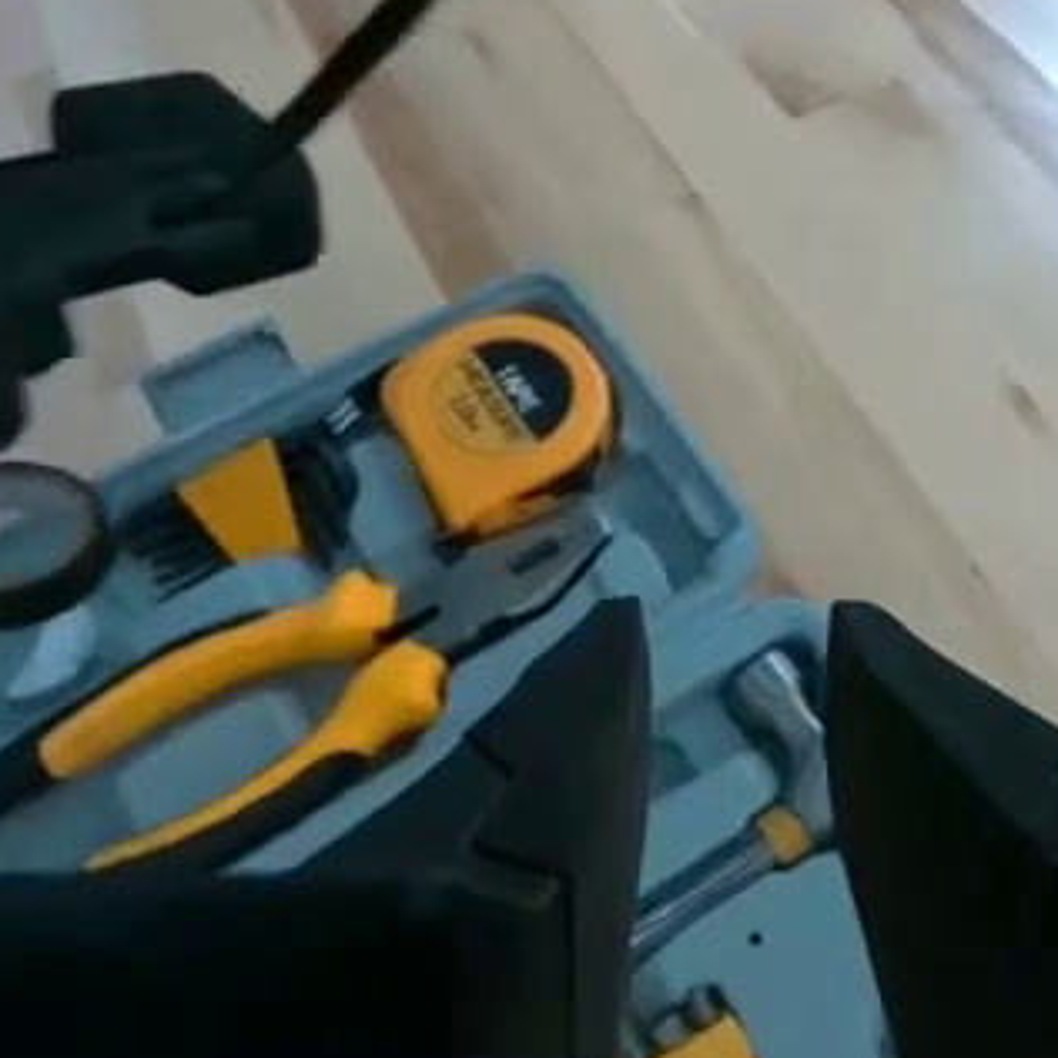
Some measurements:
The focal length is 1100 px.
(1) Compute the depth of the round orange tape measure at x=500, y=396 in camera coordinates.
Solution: Around 301 mm.
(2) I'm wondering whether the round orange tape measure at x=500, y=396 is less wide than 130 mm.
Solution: yes
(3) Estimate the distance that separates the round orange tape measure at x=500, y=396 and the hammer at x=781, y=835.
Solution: approx 136 mm
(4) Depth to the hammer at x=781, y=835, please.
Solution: It's about 248 mm away.
